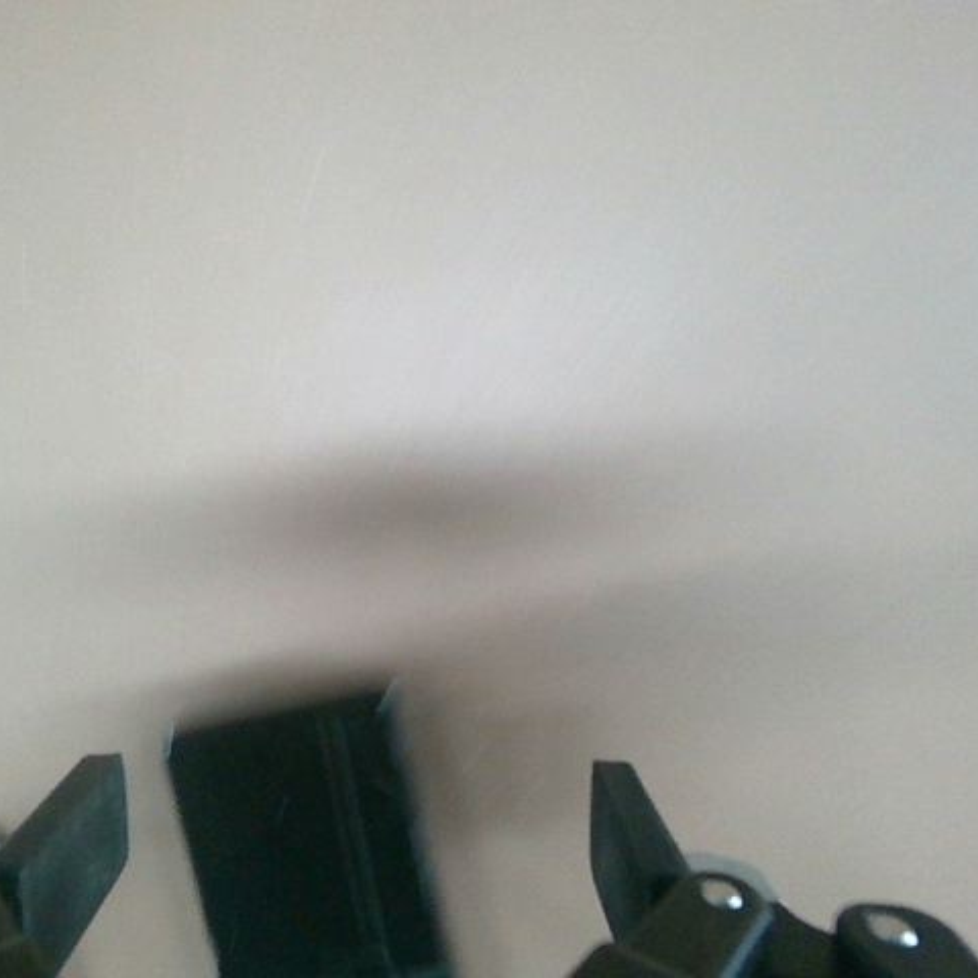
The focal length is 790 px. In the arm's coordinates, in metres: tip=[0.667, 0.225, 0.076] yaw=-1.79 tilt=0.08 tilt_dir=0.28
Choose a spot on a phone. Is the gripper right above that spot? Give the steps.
Phone: at (304, 836)
Going straight down, the gripper lands at: (390, 679)
Offset right in the image ≈ -0.026 m
Offset up in the image ≈ -0.046 m
Image right, in the arm's axes = (cos(yaw), sin(yaw)) = (cos(-1.79), sin(-1.79)) = (-0.217, -0.976)
Image up, in the arm's axes = (-sin(yaw), cos(yaw)) = (0.976, -0.217)
Move = offset right × image right + offset up × image up = -0.026 × (-0.217, -0.976) + (-0.046) × (0.976, -0.217) = (-0.039, 0.035) m
Goal = tip + move = (0.667, 0.225) + (-0.039, 0.035) = (0.628, 0.260) m
Distance to move = √((-0.039)² + 0.035²) = 0.052 m
Lined up (within 0.02 m)? 0.052 ≥ 0.02, so no
